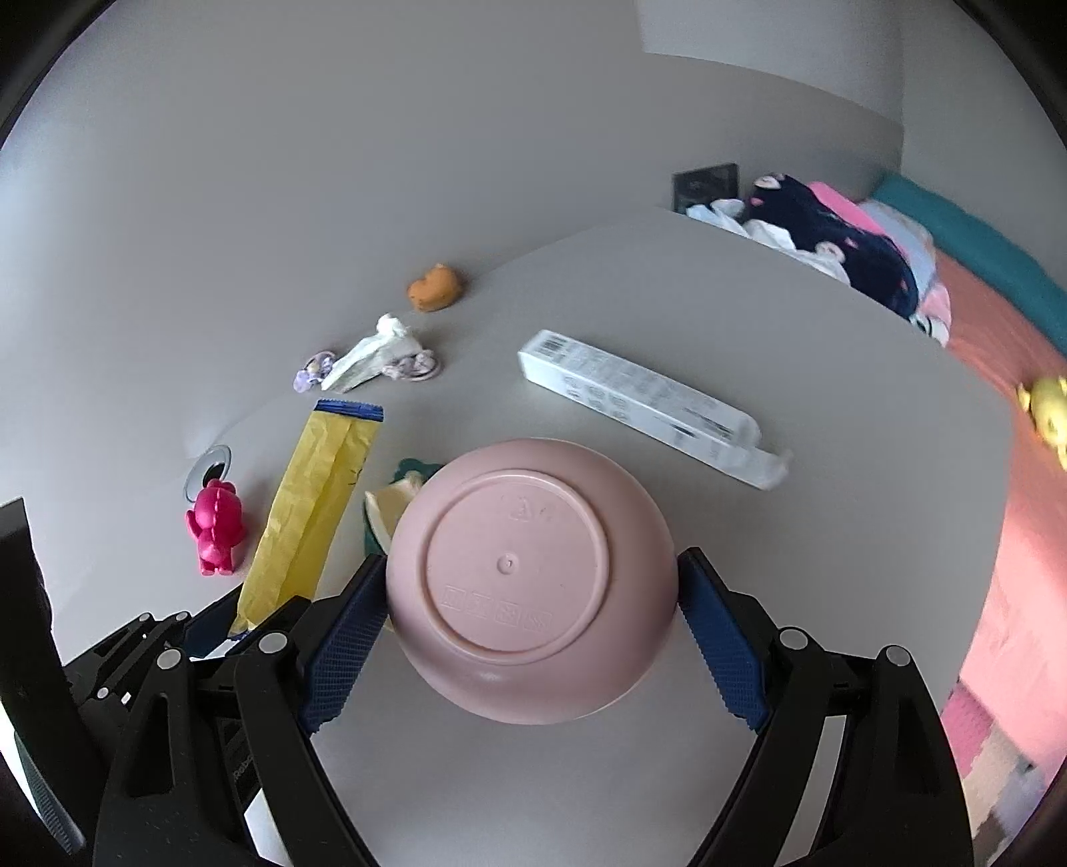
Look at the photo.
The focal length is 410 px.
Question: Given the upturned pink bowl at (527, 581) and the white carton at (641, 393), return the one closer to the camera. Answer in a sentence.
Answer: In this photo, of the upturned pink bowl at (527, 581) and the white carton at (641, 393), the one closer to the camera is the upturned pink bowl.

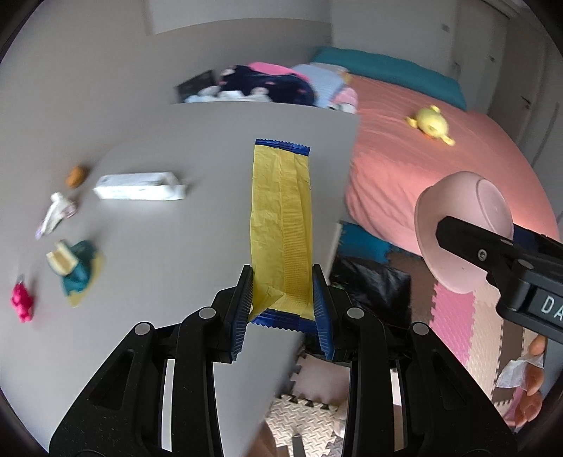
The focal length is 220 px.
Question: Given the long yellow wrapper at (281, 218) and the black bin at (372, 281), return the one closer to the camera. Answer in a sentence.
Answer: In this photo, of the long yellow wrapper at (281, 218) and the black bin at (372, 281), the one closer to the camera is the long yellow wrapper.

